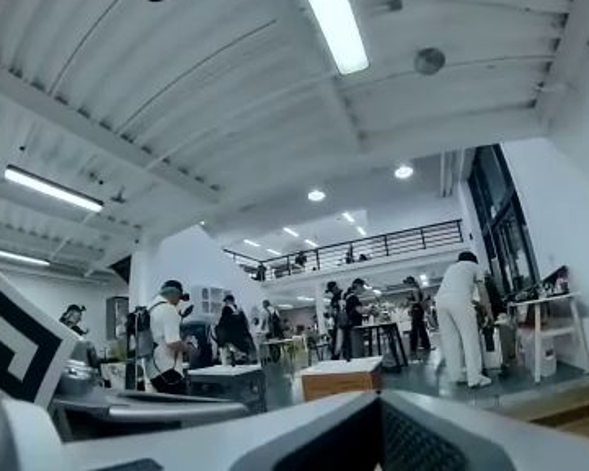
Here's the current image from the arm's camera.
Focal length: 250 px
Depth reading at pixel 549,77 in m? roughly 1.27 m
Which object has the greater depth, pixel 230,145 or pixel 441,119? pixel 230,145
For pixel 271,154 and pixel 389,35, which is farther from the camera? pixel 271,154
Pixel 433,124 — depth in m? roughly 2.16 m
